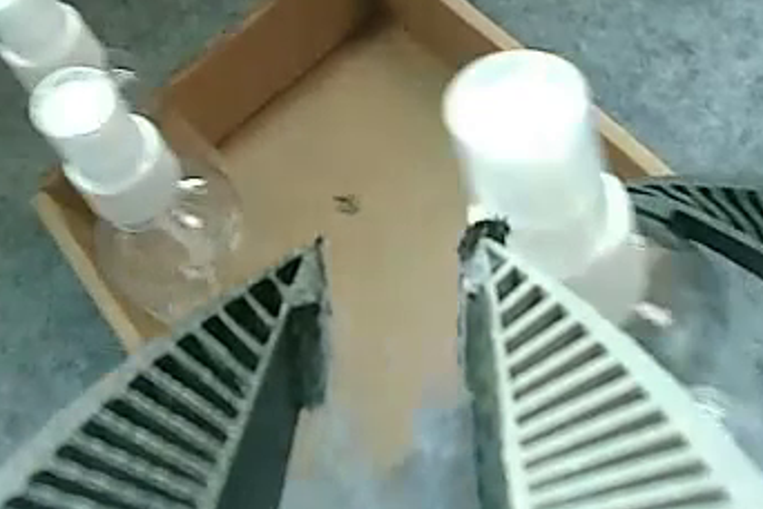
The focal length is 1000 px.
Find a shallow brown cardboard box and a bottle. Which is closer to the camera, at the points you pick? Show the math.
Shallow brown cardboard box: pixel (313, 99), depth ≈ 37.9 cm
Bottle: pixel (41, 32), depth ≈ 25.3 cm
Comparison: 25.3 < 37.9
Closer: bottle
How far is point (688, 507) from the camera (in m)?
0.085
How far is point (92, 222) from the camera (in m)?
0.357
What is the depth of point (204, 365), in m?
0.111
